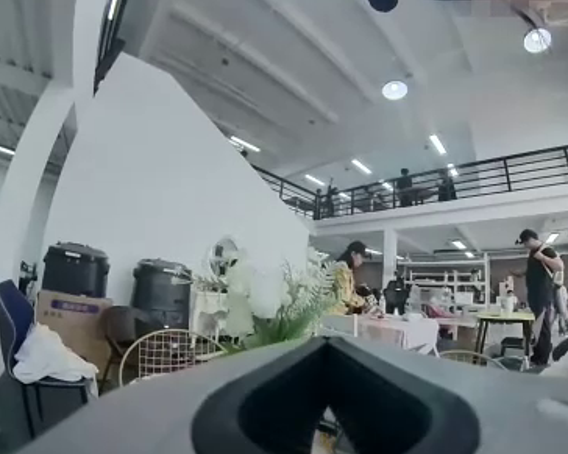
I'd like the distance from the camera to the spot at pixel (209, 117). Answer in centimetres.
The depth is 743.4 centimetres.
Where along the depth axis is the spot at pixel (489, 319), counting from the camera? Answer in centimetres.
Somewhere near 190.0 centimetres.
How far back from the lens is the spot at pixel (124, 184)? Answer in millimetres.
I'd say 2625 millimetres.
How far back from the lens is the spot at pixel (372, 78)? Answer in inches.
It's about 197.4 inches away.
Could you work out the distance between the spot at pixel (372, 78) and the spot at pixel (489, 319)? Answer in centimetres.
Approximately 571.3 centimetres.
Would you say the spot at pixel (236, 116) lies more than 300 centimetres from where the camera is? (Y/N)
Y
